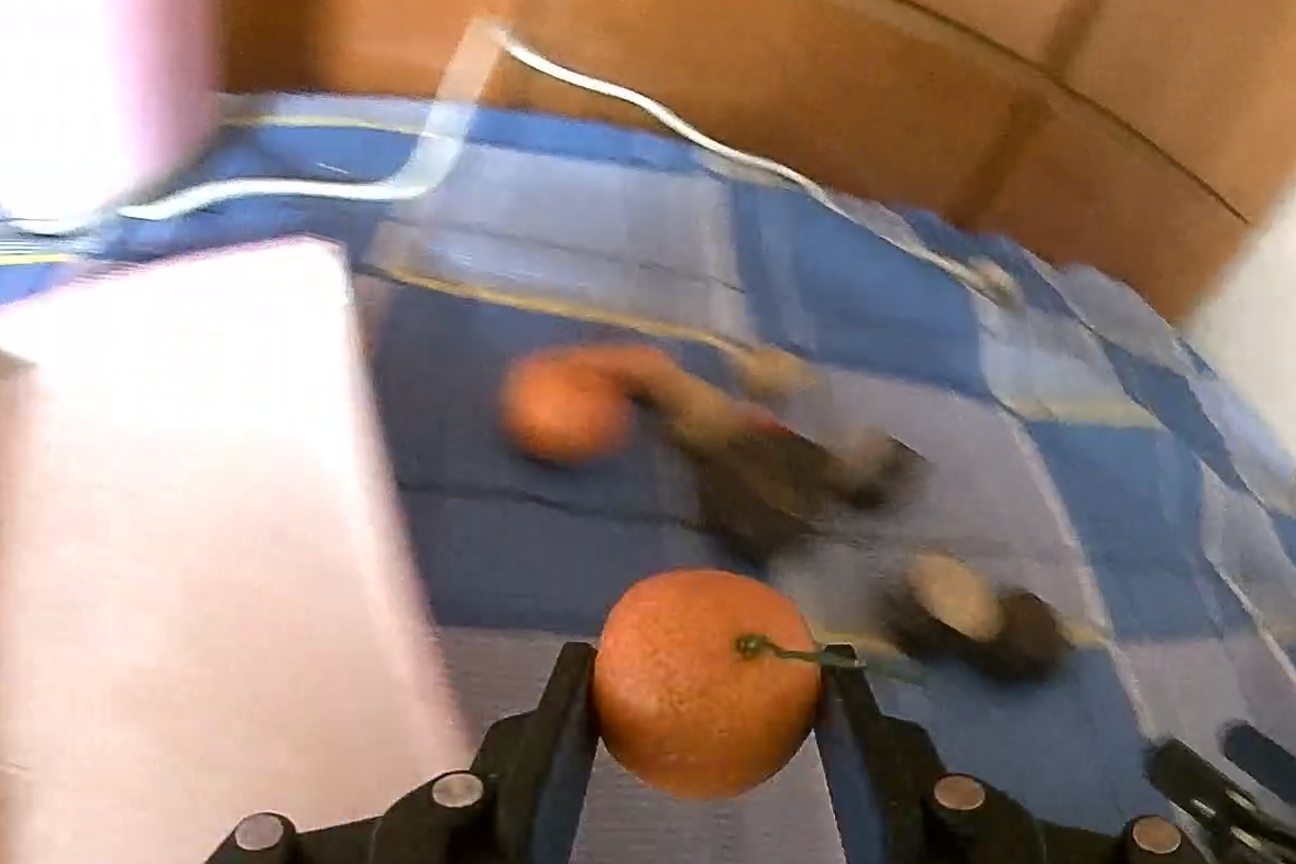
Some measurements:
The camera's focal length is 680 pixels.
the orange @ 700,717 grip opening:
34 millimetres.
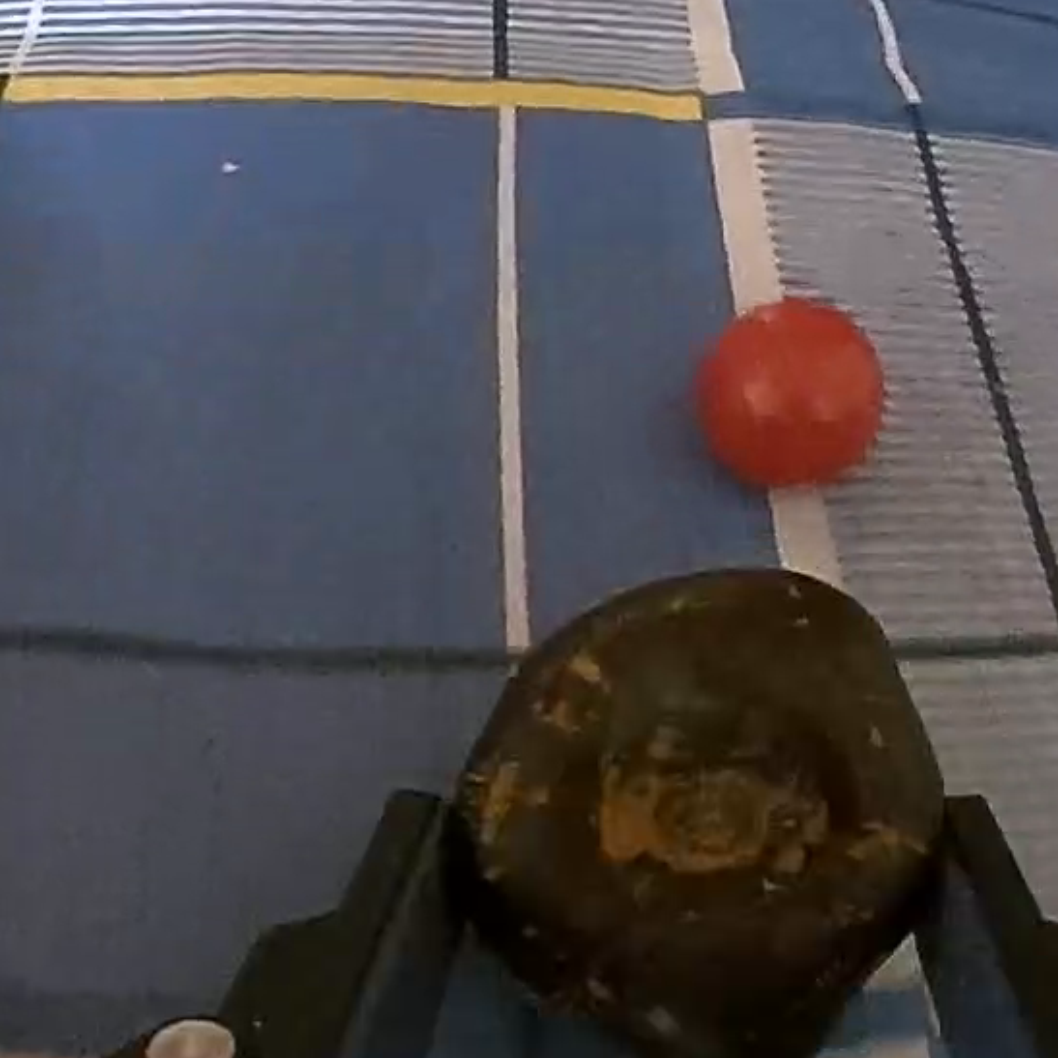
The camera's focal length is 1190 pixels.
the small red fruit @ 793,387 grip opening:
25 millimetres.
